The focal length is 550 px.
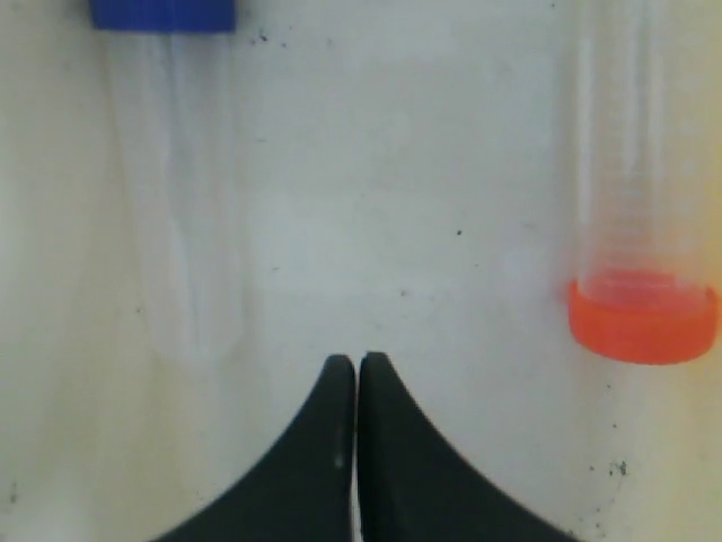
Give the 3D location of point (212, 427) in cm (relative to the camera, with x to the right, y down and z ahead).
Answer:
(-5.0, 6.2, 19.1)

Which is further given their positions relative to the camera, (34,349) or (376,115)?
(376,115)

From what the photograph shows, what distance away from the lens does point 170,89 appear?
6.03 inches

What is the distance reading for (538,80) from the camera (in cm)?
14.2

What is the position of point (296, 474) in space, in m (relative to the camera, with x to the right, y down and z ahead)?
(-0.008, 0.030, 0.073)

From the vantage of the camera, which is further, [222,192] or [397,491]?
[222,192]

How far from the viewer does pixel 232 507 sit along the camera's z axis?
0.065m

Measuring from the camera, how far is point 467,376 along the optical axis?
0.172m

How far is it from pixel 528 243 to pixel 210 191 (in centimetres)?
9.2

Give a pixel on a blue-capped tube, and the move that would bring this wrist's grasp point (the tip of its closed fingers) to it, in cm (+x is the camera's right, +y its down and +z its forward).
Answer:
[182,169], offset (-5.0, -5.4, 4.0)

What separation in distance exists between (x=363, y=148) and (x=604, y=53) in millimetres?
64

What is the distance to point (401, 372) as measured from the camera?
175 millimetres

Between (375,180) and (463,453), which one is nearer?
(375,180)

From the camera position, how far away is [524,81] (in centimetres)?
14.3

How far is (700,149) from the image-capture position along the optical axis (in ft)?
0.445

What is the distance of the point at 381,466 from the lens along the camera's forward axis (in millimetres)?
76

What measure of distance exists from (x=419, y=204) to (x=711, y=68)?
0.251 ft

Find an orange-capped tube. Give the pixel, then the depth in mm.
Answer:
(642, 322), 135 mm

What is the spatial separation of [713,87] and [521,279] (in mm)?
66
